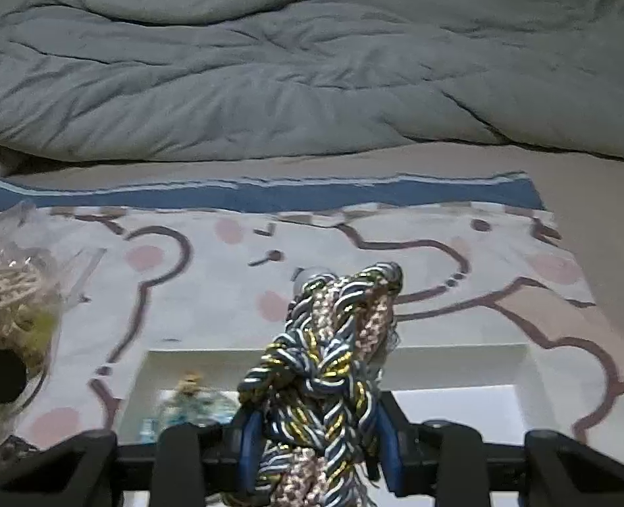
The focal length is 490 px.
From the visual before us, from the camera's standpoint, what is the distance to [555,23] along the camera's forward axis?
2.848 feet

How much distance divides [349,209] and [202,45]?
51.3 cm

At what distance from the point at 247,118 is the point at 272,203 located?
197 mm

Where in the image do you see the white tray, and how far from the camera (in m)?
[528, 370], 0.364 m

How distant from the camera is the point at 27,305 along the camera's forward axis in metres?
0.13

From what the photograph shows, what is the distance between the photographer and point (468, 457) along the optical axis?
0.08m

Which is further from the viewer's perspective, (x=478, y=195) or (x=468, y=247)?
(x=478, y=195)

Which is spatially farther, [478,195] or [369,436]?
[478,195]

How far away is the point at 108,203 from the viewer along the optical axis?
0.63 m

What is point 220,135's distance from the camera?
753 mm

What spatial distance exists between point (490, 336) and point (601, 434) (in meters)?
0.14

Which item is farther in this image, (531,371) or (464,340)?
(464,340)

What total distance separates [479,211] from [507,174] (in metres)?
0.15

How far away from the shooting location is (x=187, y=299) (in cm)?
49.5

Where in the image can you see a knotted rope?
[326, 384]

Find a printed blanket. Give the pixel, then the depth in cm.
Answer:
(214, 259), 54.1 cm

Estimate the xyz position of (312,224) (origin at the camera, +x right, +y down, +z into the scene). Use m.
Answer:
(0.001, -0.035, 0.588)

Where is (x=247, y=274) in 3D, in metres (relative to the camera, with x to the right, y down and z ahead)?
(-0.070, 0.022, 0.525)

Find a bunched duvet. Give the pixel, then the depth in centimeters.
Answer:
(314, 68), 77.6 centimeters

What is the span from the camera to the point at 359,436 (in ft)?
0.38

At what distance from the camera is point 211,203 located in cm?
62.8
